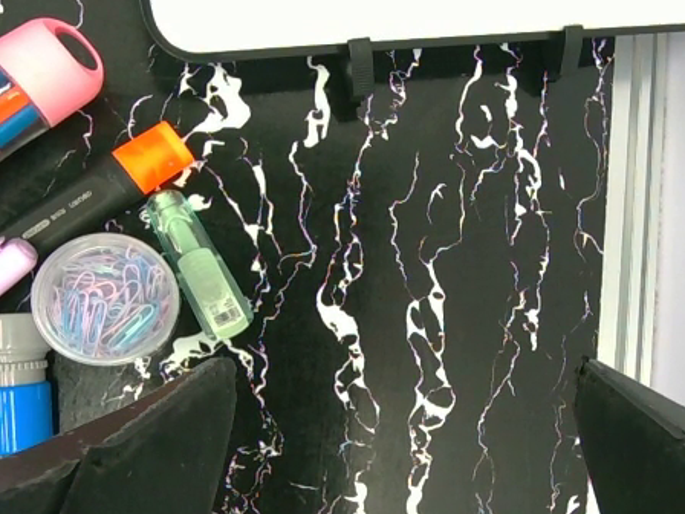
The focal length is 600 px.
estimated 3D distance, the point at x=604, y=117 to the point at x=633, y=187: 5.5 cm
more remote of the point at x=601, y=344 and the point at x=42, y=227: the point at x=601, y=344
estimated depth of the point at x=331, y=3: 33.7 cm
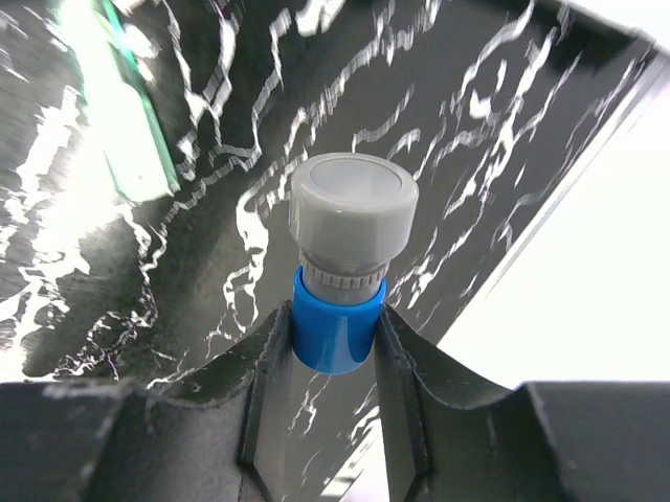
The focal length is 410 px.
estimated 3D distance, the point at x=139, y=122 to the point at x=439, y=234: 18.8 cm
more remote of the point at x=439, y=234 and the point at x=119, y=358: the point at x=439, y=234
estimated depth of the point at x=462, y=181: 26.2 cm
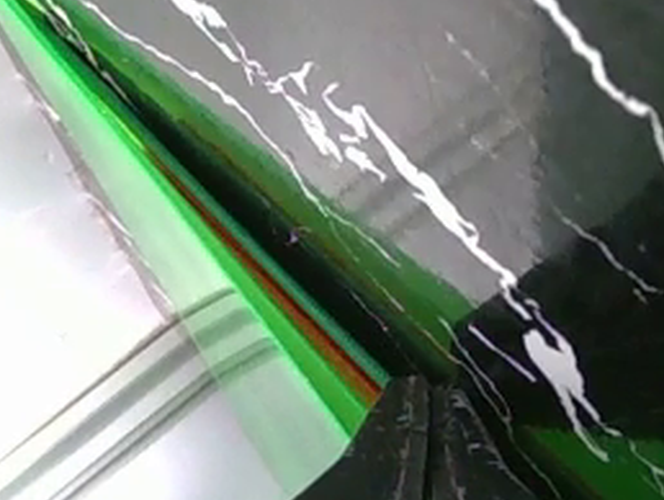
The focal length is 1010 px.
estimated 3D distance, the point at x=302, y=9 to the point at x=389, y=398: 5.1 cm
more remote of the point at x=431, y=323 and the point at x=47, y=112: the point at x=47, y=112
estimated depth of the point at x=68, y=362: 46.2 cm
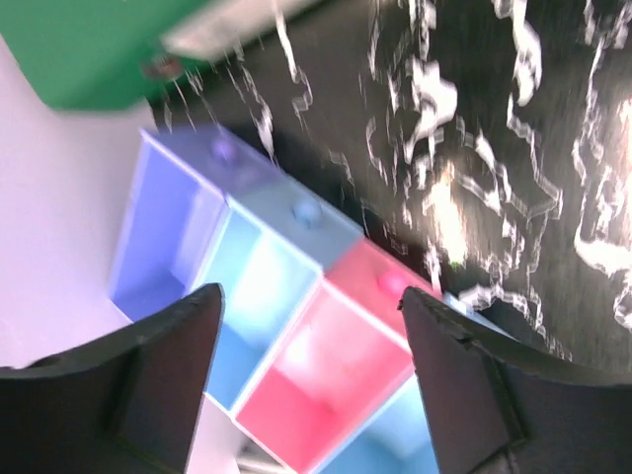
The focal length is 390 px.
estimated 3D distance, the point at x=323, y=385 to the point at x=16, y=82: 34.0 cm
more remote of the point at x=150, y=382 and the point at x=218, y=353: the point at x=218, y=353
estimated depth of the point at x=415, y=432: 32.3 cm
